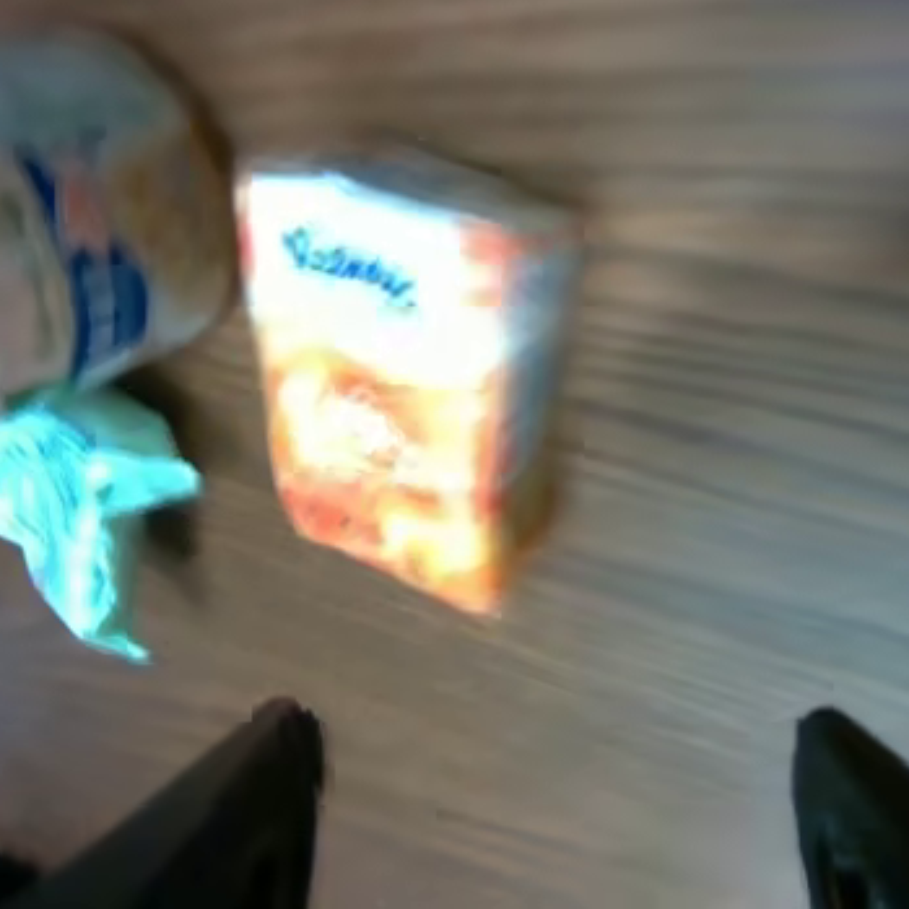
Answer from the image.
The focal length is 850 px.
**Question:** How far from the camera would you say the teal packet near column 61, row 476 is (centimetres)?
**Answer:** ~19.3 centimetres.

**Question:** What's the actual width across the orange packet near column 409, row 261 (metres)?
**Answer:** ~0.052 metres.

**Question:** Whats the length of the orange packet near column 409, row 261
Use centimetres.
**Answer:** ~7.6 centimetres.

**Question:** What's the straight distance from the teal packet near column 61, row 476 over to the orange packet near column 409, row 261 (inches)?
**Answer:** ~4.7 inches.

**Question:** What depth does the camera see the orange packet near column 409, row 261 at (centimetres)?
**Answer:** ~12.7 centimetres.

